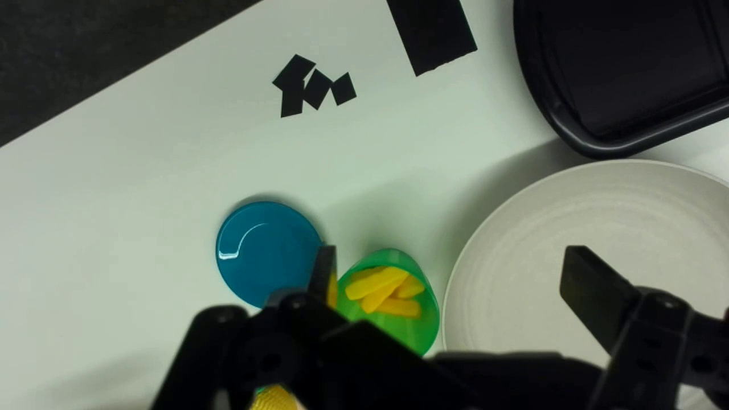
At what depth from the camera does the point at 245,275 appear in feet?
1.211

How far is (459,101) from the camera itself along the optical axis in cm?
32.4

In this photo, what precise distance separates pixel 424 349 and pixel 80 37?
133.0 centimetres

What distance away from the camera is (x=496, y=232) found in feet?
1.054

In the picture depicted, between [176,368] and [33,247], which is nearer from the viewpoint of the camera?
[176,368]

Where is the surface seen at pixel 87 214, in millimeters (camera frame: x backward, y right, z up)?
(-388, -259, -7)

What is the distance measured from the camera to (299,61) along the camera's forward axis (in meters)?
0.335

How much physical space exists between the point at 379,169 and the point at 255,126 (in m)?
0.110

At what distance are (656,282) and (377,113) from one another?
25.3cm

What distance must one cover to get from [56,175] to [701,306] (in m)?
0.557

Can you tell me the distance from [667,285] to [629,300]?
0.834 ft

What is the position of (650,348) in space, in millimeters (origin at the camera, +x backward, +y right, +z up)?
(-89, 60, -30)

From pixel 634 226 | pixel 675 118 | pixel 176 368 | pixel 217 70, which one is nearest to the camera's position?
pixel 176 368

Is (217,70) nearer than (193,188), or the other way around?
(217,70)

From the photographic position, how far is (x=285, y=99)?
0.342 metres

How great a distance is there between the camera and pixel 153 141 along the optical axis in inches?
14.38

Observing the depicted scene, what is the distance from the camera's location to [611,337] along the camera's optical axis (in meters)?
0.127

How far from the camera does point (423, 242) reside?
0.348m

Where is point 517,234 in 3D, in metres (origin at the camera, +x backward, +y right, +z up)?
(-0.327, 0.118, -0.022)

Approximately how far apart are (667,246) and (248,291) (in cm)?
34.0

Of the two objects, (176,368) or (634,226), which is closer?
(176,368)

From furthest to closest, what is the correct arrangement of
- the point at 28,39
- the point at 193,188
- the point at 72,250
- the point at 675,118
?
the point at 28,39 → the point at 72,250 → the point at 193,188 → the point at 675,118

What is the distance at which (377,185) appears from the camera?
345mm
